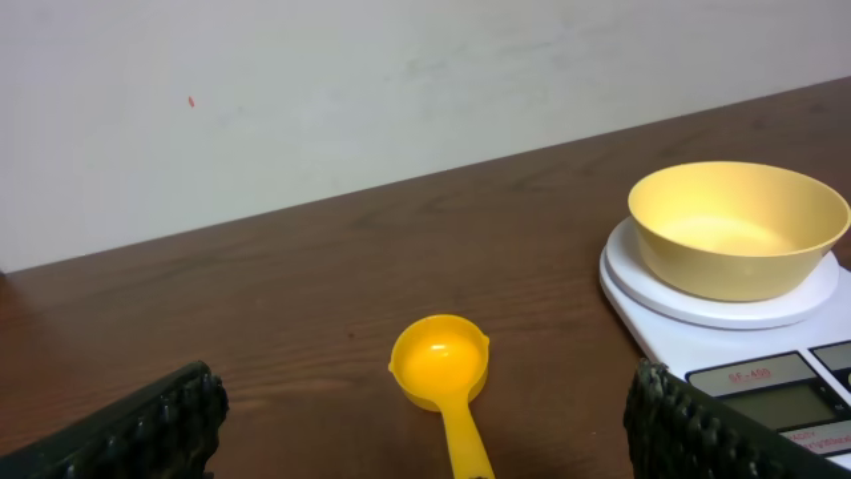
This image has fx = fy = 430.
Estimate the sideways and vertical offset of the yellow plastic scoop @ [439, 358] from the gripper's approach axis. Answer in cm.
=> To center the yellow plastic scoop @ [439, 358] on the tool axis, the gripper moves 0.8 centimeters right and 13.9 centimeters down.
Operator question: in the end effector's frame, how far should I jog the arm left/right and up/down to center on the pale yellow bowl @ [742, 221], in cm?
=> Aligning the claw with the pale yellow bowl @ [742, 221] in the gripper frame takes 22.9 centimeters right and 5.3 centimeters down.
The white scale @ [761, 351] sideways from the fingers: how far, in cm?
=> For the white scale @ [761, 351]: 19.5 centimeters right.
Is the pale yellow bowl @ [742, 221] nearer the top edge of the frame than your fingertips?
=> Yes.
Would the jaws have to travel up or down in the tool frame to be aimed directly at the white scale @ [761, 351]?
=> In the gripper frame, pointing straight at the white scale @ [761, 351] requires the gripper to move down.
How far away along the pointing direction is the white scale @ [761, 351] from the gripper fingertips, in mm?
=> That'd be 125 millimeters.
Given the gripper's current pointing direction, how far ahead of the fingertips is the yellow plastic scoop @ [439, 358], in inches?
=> Approximately 6.6 inches.
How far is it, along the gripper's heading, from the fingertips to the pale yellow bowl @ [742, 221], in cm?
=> 21.6 centimeters along the approach axis.
